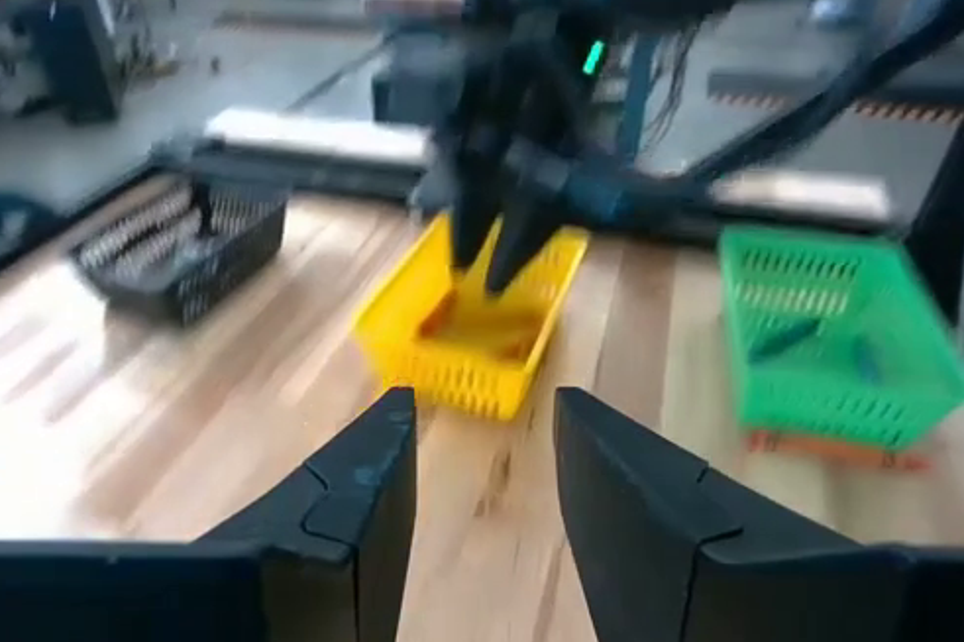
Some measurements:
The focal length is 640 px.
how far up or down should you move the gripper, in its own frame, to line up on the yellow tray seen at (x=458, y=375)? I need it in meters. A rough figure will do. down 0.11 meters
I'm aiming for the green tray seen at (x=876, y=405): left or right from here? right
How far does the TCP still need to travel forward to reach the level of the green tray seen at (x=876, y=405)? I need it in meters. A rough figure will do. 0.20 meters
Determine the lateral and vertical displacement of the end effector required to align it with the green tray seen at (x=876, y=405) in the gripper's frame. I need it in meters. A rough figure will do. right 0.22 meters, down 0.11 meters
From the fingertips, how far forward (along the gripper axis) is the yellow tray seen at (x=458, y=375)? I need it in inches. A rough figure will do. 9 inches
